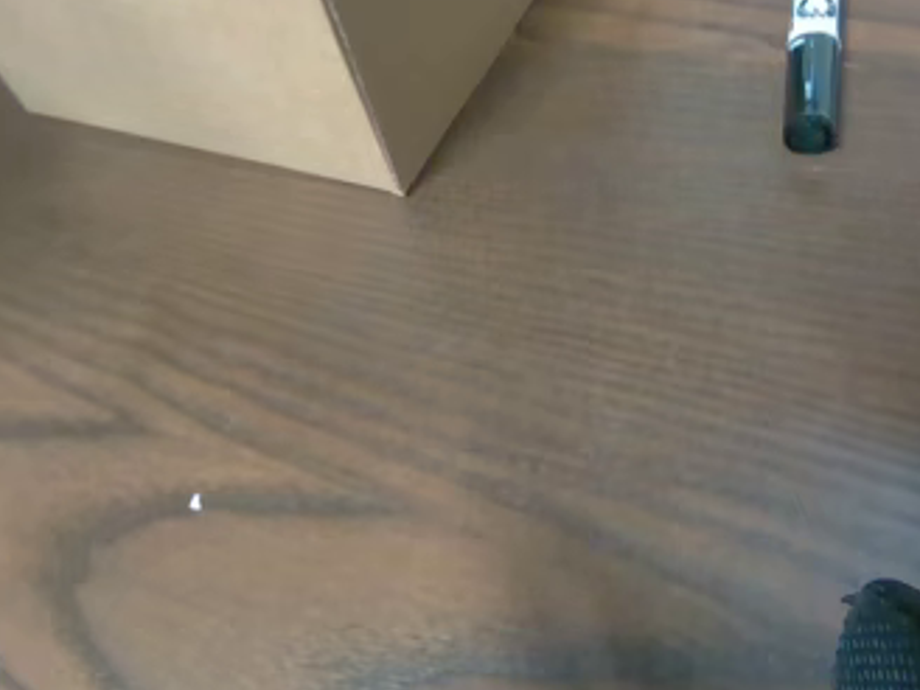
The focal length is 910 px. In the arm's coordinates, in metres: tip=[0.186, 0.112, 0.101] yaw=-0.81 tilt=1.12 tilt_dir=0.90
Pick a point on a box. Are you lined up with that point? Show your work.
Box: at (281, 43)
Spot straight below the gripper: below the picture
Error right in the picture ~ -0.051 m
Error up in the picture ~ 0.192 m
Picture right, in the arm's axes = (cos(yaw), sin(yaw)) = (cos(-0.81), sin(-0.81)) = (0.689, -0.724)
Picture up, in the arm's axes = (-sin(yaw), cos(yaw)) = (0.724, 0.689)
Move = error right * picture right + error up * picture up = -0.051 * (0.689, -0.724) + 0.192 * (0.724, 0.689) = (0.104, 0.169) m
Goal = tip + move = (0.186, 0.112) + (0.104, 0.169) = (0.290, 0.281) m
Length of the move = sqrt(0.104**2 + 0.169**2) = 0.198 m
Lined up (within 0.02 m)? 0.198 >= 0.02, so no
